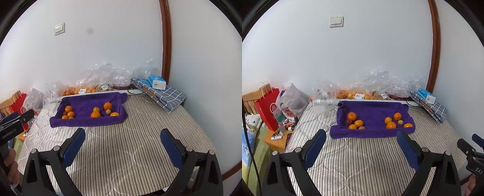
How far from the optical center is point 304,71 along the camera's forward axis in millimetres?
544

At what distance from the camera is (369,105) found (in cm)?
50.6

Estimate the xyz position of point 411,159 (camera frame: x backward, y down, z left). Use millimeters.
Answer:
(-69, 54, -48)

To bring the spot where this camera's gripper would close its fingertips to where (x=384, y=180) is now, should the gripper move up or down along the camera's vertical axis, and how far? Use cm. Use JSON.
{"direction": "down", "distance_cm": 19.0}

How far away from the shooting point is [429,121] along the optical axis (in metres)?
0.43

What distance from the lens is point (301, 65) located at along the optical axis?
51.5 cm

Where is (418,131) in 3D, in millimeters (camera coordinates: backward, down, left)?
(-366, 129, -267)

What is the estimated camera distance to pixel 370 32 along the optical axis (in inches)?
18.37

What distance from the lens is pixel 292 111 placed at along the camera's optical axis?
496 mm

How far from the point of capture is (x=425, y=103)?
1.538 feet

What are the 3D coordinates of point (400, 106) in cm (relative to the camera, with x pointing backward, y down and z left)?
(-49.2, 1.0, -22.1)

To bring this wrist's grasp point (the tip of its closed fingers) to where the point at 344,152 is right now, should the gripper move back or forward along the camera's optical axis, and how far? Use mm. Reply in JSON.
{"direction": "forward", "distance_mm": 154}

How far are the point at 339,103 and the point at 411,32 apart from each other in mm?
719

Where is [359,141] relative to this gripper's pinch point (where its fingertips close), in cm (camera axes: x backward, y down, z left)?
(-19.6, 10.4, 0.8)

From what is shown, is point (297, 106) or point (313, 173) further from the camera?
point (297, 106)

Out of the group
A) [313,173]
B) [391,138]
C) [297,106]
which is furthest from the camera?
[297,106]

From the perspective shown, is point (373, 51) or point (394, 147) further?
point (373, 51)

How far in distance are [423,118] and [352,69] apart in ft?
1.79

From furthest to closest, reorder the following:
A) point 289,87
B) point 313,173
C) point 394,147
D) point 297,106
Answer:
point 297,106 → point 289,87 → point 394,147 → point 313,173

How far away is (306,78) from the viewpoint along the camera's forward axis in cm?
57.3

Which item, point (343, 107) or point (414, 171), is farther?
point (343, 107)

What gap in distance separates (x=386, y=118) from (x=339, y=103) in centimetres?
23.5

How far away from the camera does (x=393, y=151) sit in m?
0.29

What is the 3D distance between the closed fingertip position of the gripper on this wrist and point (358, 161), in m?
0.20

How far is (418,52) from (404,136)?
747 mm

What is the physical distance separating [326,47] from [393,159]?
0.69m

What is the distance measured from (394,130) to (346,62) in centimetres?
49.2
